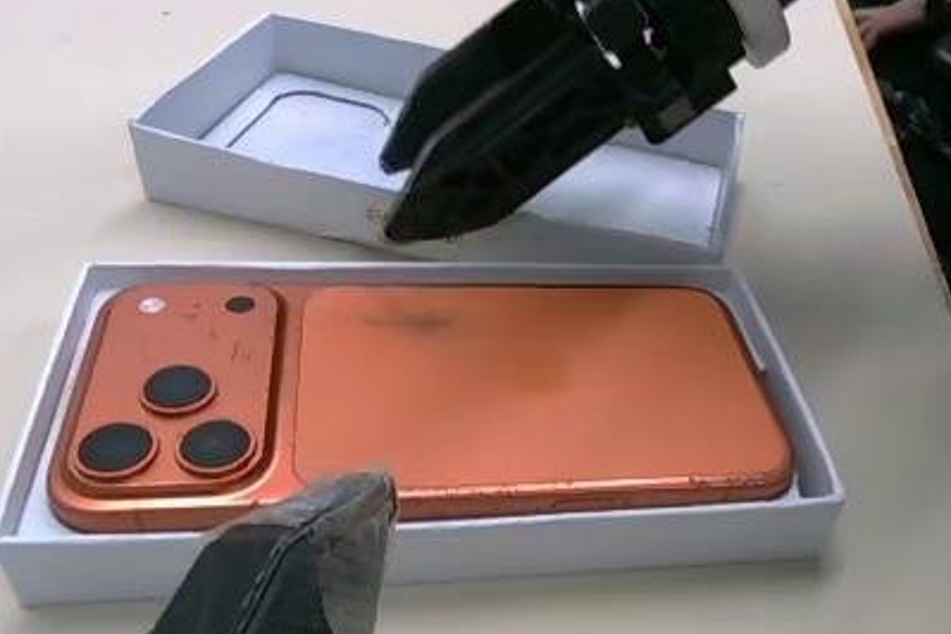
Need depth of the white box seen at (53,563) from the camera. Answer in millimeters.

184 mm.

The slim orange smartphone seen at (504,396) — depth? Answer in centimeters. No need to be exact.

Around 22 cm.

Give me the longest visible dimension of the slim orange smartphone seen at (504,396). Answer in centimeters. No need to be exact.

That's around 16 cm.

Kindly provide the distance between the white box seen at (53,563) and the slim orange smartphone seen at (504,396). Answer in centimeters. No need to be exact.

approx 10 cm

